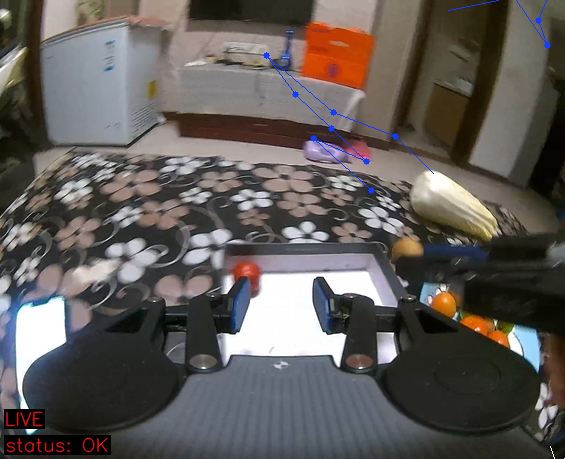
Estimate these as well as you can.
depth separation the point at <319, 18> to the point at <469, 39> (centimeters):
67
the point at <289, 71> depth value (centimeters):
165
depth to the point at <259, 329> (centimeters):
23
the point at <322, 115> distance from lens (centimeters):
163
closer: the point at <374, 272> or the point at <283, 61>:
point at <374, 272>
